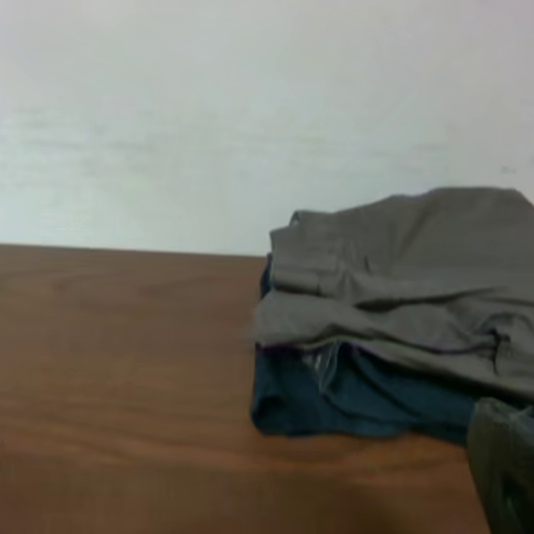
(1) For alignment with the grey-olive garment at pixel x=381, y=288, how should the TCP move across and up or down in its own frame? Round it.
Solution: The alignment correction needed for the grey-olive garment at pixel x=381, y=288 in the gripper's frame is 0.11 metres right and 0.09 metres down.
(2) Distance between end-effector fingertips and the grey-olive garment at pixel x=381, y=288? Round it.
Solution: The gap from the gripper tips to the grey-olive garment is around 0.27 metres.
